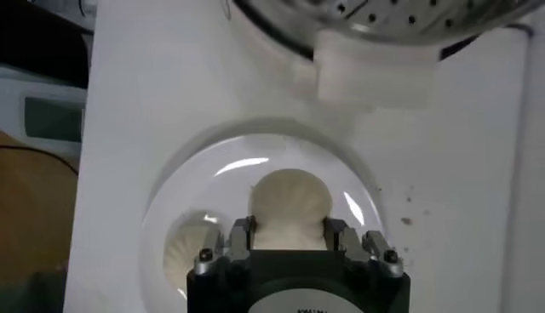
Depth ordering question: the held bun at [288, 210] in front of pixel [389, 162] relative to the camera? yes
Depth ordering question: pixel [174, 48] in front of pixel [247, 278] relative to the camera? no
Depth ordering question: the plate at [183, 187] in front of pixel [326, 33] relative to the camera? no
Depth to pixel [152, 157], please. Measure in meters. about 0.364 m
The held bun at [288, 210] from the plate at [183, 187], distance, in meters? about 0.172 m
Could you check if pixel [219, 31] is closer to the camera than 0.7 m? yes
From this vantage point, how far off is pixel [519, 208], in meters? about 0.396 m
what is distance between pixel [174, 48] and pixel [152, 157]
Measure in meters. about 0.147 m
